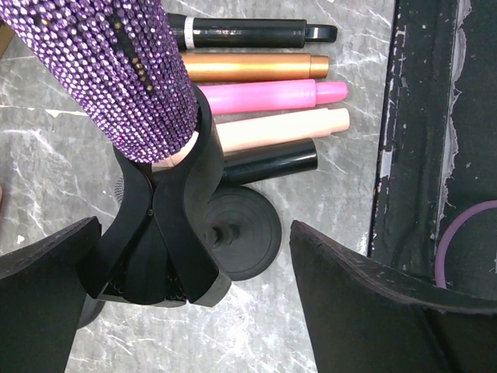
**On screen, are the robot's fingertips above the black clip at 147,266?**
Yes

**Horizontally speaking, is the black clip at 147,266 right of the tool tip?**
No

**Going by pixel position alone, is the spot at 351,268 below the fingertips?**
Yes

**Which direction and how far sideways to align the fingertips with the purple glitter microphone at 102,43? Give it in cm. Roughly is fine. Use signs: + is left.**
2

